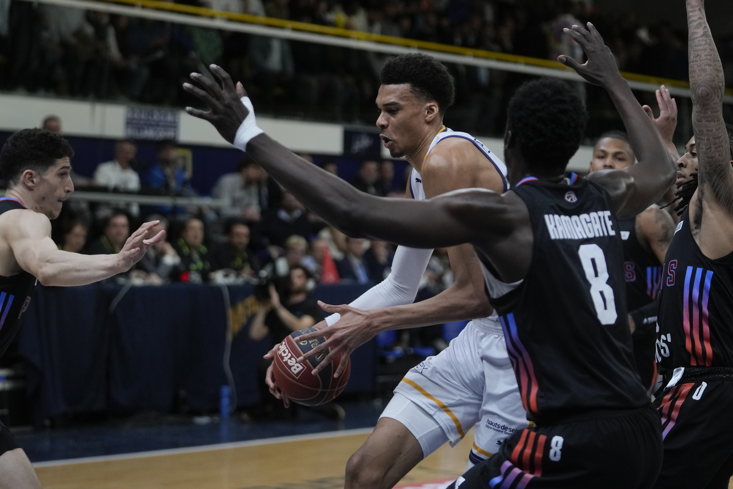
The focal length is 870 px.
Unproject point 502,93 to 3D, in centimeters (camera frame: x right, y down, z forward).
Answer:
(218, -242, 1392)

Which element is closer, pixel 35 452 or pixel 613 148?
pixel 613 148

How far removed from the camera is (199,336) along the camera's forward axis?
360 inches

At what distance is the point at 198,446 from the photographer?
25.6 ft

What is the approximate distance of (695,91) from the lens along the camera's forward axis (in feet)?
12.7

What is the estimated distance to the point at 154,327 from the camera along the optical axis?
8797mm

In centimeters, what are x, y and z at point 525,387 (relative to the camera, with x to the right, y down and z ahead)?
(50, 44, 271)

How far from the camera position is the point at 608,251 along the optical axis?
271cm

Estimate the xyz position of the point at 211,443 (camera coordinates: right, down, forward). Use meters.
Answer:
(-1.41, 1.82, 7.96)

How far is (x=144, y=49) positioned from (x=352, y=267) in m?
3.66

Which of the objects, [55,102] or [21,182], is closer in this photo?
[21,182]

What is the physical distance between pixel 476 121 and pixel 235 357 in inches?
252

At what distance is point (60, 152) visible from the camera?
4.38m

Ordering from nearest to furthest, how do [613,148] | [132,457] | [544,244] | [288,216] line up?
[544,244]
[613,148]
[132,457]
[288,216]

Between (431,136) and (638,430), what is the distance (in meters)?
2.07

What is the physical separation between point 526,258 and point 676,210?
214cm

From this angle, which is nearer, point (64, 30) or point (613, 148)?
point (613, 148)

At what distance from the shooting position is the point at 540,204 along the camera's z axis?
263 cm

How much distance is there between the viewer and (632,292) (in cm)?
538

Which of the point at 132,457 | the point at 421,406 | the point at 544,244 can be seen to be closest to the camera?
the point at 544,244

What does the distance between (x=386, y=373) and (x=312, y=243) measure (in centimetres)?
184

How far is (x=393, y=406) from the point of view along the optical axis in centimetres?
394

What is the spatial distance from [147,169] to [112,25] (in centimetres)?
173
